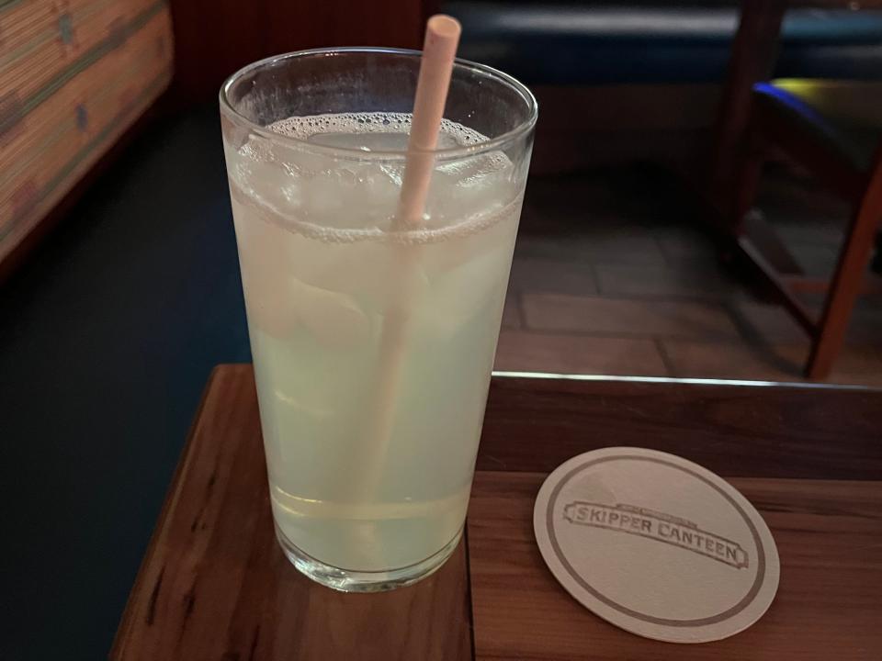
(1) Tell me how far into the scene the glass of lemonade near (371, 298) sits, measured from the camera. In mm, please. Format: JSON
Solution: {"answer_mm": 383}
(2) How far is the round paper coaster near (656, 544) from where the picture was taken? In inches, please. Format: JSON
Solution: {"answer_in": 18}
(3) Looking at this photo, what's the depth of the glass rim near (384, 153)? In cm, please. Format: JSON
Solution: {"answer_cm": 36}
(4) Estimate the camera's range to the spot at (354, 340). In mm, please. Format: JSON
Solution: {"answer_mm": 391}
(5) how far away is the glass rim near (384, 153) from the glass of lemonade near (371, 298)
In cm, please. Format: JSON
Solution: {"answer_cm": 5}
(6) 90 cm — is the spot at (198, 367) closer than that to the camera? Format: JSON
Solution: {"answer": true}
